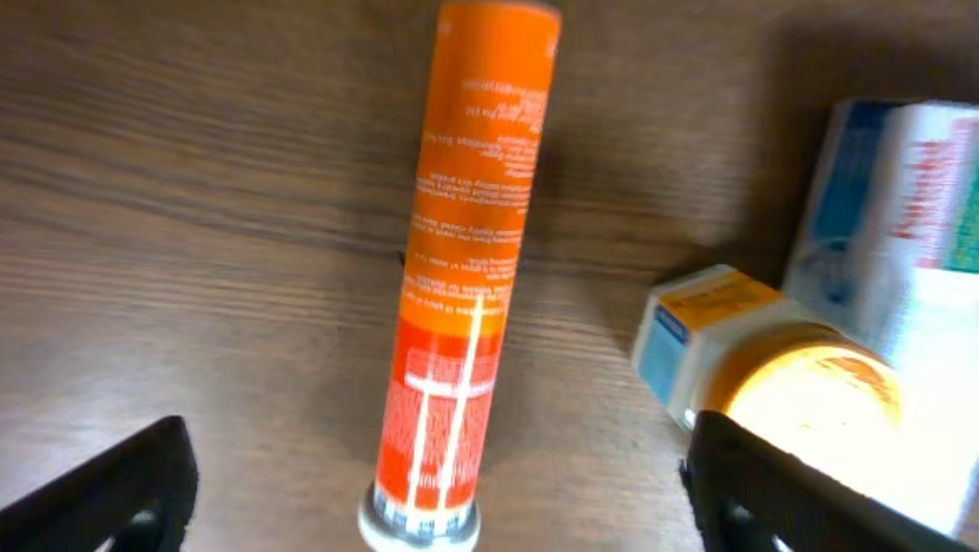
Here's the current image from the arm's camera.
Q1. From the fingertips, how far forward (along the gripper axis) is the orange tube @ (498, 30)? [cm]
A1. approx. 4.6 cm

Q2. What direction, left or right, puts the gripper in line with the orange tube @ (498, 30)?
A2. right

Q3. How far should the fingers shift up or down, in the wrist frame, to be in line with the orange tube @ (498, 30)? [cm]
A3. up 6.4 cm

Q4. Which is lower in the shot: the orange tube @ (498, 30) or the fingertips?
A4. the fingertips

